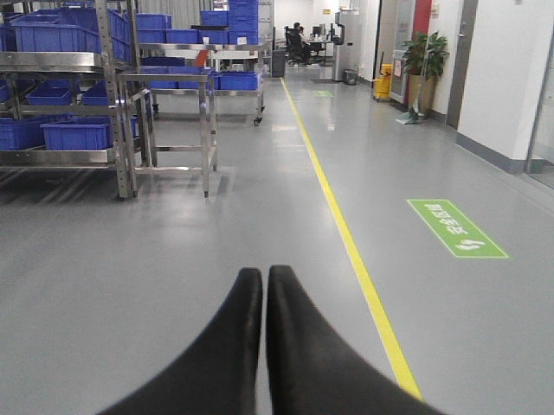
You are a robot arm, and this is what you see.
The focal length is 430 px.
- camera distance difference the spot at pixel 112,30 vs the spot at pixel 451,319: 3.4ft
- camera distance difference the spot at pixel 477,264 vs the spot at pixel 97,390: 2.4ft
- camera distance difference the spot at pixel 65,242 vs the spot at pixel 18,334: 2.2ft
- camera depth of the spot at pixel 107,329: 5.0ft
